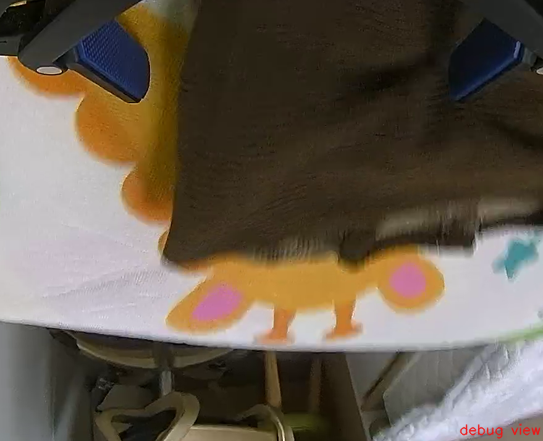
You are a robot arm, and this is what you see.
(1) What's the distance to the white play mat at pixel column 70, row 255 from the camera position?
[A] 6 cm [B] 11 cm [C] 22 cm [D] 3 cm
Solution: C
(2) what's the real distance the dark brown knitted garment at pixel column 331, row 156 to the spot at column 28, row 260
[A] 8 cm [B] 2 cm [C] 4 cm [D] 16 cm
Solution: D
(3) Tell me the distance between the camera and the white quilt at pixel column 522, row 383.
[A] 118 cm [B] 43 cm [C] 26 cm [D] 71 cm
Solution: D
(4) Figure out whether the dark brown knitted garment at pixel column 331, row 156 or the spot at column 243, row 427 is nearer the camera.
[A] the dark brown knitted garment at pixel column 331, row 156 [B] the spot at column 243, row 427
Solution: A
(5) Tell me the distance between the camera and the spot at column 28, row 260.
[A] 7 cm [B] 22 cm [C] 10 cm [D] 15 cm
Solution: B
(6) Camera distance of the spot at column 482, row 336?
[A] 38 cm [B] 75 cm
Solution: A
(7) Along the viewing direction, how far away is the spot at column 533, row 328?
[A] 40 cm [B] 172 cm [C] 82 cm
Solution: A
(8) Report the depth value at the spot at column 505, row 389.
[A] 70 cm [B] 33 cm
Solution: A
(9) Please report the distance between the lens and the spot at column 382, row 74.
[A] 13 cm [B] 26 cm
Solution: A
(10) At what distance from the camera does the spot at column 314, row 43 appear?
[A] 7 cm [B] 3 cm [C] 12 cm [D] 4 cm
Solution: C
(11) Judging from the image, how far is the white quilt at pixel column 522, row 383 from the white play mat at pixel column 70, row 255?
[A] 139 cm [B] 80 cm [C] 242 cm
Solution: B
